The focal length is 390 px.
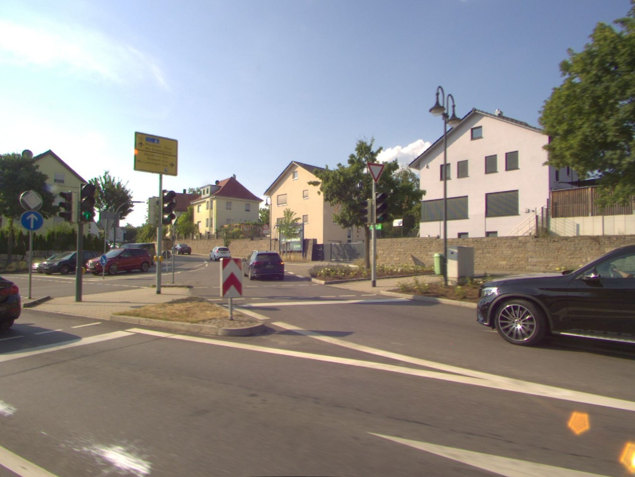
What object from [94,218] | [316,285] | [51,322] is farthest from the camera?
[316,285]

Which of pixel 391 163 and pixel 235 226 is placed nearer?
pixel 391 163

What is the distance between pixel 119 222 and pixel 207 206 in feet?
85.9

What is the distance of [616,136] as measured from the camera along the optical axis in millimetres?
9773

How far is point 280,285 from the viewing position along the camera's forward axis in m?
16.4

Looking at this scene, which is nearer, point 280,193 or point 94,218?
point 94,218

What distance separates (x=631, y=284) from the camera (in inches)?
216

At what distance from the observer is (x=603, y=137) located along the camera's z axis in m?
10.1

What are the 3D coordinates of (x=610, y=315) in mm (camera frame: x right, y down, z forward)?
(4010, 1018, 5604)

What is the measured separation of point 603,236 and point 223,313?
2288 cm

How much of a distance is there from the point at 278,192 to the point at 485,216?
26.0 m

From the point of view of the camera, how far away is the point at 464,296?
10864 millimetres

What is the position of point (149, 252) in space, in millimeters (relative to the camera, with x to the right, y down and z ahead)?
(-12144, 969, 27402)

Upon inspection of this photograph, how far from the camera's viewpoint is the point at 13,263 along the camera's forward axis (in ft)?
94.1

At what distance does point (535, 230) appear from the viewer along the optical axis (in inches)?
1105

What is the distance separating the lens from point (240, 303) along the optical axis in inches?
436

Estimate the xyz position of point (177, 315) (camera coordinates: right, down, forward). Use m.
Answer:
(-3.02, 1.59, 8.20)

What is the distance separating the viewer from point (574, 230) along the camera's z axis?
84.2ft

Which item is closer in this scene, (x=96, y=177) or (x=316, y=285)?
(x=316, y=285)

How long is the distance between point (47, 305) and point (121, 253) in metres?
15.3

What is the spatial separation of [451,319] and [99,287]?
45.7ft

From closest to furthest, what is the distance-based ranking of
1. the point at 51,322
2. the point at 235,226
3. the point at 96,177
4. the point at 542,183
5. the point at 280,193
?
the point at 51,322
the point at 542,183
the point at 96,177
the point at 280,193
the point at 235,226

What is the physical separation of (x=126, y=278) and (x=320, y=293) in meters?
12.9
